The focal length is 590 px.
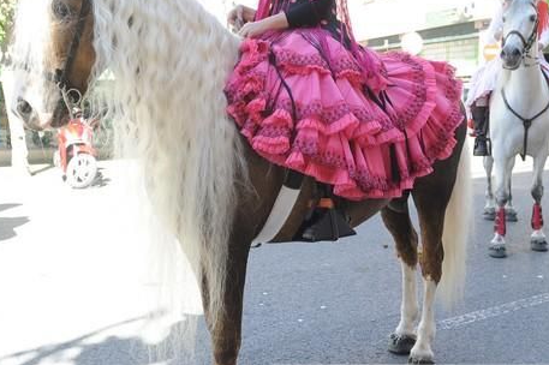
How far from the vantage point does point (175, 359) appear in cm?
274

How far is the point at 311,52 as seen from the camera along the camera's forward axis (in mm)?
2487

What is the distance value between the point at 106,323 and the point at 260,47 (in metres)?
2.46

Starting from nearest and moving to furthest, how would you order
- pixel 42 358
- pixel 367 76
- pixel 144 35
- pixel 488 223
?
pixel 144 35, pixel 367 76, pixel 42 358, pixel 488 223

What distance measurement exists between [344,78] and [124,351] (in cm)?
218

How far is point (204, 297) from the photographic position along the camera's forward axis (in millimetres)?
2522

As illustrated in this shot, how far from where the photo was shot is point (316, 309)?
14.0 feet

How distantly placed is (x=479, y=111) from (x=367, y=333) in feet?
11.8

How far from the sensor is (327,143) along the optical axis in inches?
95.1

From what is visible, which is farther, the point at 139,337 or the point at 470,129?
the point at 470,129

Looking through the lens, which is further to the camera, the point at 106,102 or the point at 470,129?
the point at 470,129

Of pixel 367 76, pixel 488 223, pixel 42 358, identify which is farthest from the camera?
pixel 488 223

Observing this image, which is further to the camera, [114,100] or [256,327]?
[256,327]

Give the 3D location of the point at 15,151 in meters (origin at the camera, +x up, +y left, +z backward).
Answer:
(0.66, 5.53, -12.48)

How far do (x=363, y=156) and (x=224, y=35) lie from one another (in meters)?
0.80

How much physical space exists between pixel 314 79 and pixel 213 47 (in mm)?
442

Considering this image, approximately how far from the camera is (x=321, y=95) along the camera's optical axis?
95.9 inches

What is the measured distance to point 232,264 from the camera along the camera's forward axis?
2466 mm

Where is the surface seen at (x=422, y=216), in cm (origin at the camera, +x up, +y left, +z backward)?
(-19, -85, -340)

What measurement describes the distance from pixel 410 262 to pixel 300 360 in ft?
2.96

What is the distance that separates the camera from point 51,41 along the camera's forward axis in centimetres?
204

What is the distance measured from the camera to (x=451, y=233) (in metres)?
3.65

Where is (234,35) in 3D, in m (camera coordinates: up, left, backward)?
(0.65, 0.17, -2.56)
